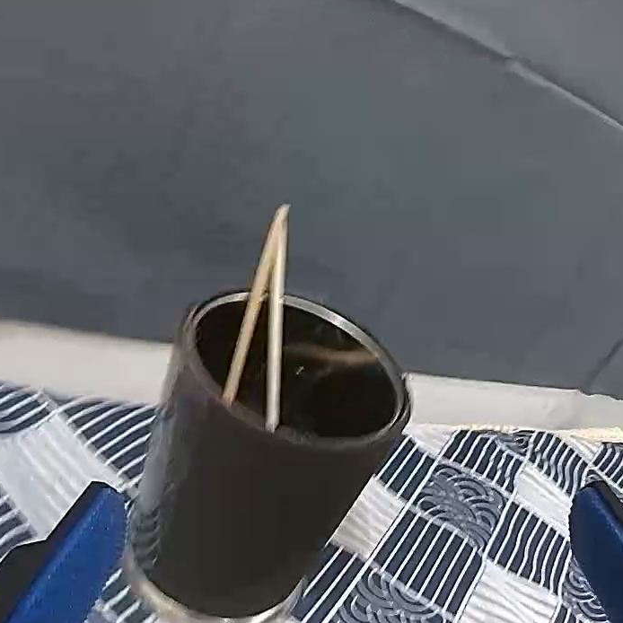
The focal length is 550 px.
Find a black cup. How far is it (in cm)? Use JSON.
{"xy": [239, 507], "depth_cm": 21.7}
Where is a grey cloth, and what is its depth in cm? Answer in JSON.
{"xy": [69, 13], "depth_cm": 26.1}
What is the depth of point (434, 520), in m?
0.415
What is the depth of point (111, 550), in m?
0.099
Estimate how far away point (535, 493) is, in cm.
47.6
